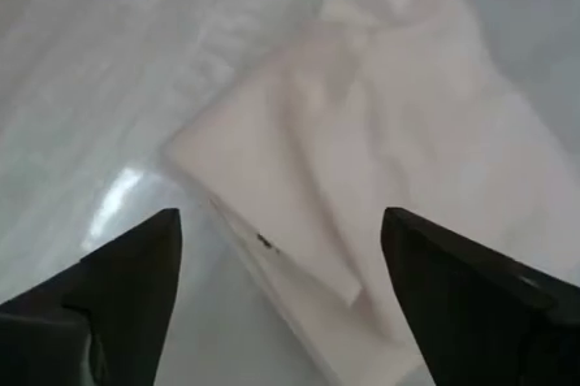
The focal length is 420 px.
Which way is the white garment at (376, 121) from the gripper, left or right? right
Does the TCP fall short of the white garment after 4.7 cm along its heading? yep
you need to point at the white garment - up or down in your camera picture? up
